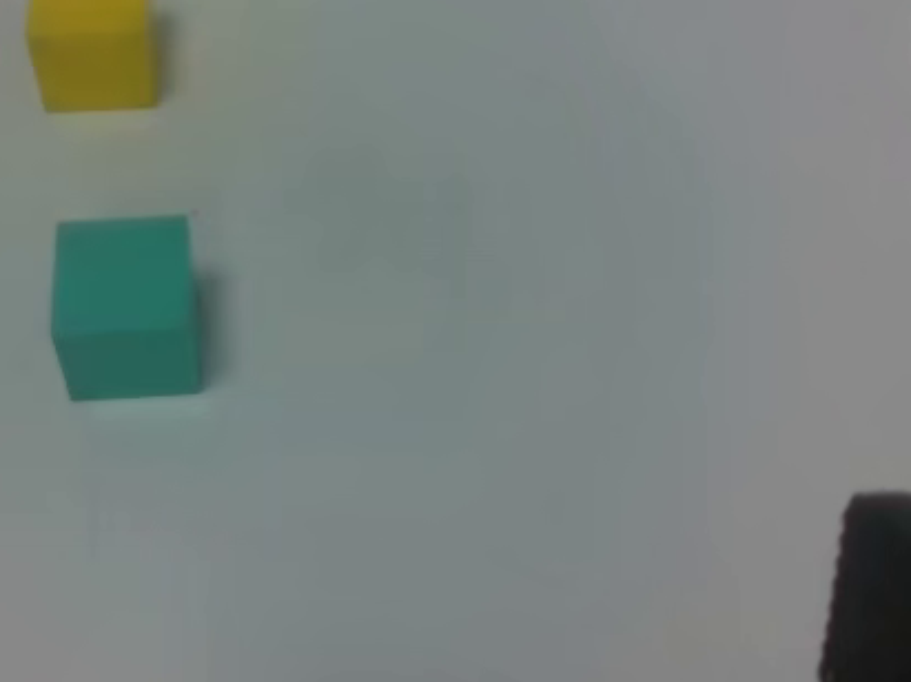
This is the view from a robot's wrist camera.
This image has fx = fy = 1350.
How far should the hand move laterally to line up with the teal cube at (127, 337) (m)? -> Looks like 0.039 m to the left.
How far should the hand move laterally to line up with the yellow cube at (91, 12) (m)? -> Looks like 0.057 m to the left.
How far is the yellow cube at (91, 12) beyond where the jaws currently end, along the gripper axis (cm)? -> 34.9 cm.
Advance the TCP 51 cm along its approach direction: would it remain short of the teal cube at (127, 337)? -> No.
